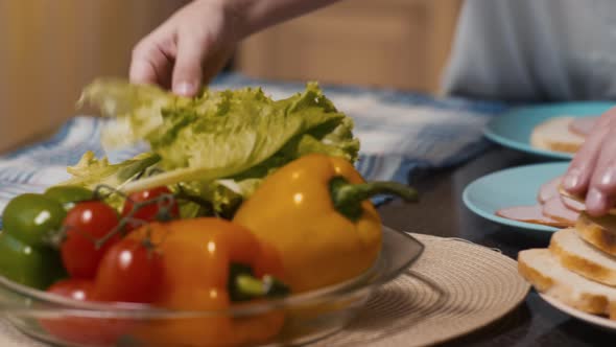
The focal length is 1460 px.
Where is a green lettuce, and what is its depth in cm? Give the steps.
Pixel: (219, 136)
Edge pixels: (81, 102), (357, 142)
Size in the image = √((357 - 81)² + (142 - 102)²) = 279 px
Actual size ≈ 22.5 cm
Depth = focal length × actual size / size in the image = 1460 × 22.5 / 279 = 117.7 cm
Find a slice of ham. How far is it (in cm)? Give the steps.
Pixel: (530, 215)
Edge pixels: (496, 211), (569, 224)
Size in the image = √((569 - 496)² + (224 - 211)²) = 74 px
Actual size ≈ 7.0 cm
Depth = focal length × actual size / size in the image = 1460 × 7.0 / 74 = 138.1 cm
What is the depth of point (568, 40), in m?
2.13
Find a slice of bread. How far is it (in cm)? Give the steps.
Pixel: (557, 136)
Edge pixels: (530, 134), (584, 138)
Size in the image = √((584 - 530)² + (138 - 134)²) = 54 px
Actual size ≈ 6.2 cm
Depth = focal length × actual size / size in the image = 1460 × 6.2 / 54 = 167.6 cm
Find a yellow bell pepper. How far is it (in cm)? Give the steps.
Pixel: (320, 220)
Edge pixels: (236, 213), (416, 199)
Size in the image = √((416 - 236)² + (213 - 199)²) = 181 px
Actual size ≈ 13.5 cm
Depth = focal length × actual size / size in the image = 1460 × 13.5 / 181 = 108.9 cm
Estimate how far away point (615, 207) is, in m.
1.19
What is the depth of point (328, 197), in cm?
109.7
